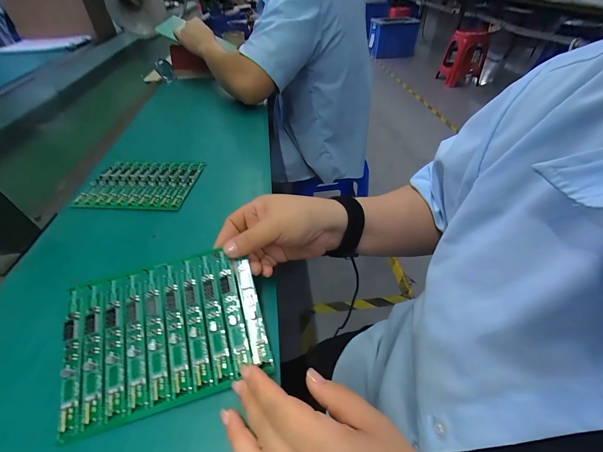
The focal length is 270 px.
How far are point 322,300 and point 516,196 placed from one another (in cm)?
95.1

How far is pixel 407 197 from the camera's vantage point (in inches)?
13.00

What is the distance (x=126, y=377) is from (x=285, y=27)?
2.138ft

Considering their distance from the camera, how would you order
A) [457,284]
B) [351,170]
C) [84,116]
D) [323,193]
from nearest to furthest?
[457,284]
[351,170]
[323,193]
[84,116]

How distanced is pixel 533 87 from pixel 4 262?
0.552 m

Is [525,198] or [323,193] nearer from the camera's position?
[525,198]

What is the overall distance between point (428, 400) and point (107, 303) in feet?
0.912

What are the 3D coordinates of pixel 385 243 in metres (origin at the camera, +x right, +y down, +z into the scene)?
(0.096, 0.020, 0.306)

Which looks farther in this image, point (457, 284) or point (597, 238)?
point (457, 284)

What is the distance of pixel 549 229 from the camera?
164mm

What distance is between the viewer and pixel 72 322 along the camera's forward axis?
0.230m

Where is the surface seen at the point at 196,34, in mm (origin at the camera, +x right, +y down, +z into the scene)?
(-272, -495, 692)

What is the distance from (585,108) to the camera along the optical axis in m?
0.156

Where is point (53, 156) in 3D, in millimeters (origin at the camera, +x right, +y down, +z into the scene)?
(-1525, -429, 1644)

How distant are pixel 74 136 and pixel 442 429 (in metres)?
2.204

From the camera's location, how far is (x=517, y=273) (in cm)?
17.1

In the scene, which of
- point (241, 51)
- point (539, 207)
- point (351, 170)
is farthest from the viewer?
point (351, 170)

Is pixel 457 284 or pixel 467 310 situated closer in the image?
pixel 467 310

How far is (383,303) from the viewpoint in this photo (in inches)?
42.38

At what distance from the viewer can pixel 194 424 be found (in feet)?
0.685

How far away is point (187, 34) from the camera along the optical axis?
2.306 feet

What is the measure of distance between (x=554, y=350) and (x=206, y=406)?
242mm

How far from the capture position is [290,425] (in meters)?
0.162
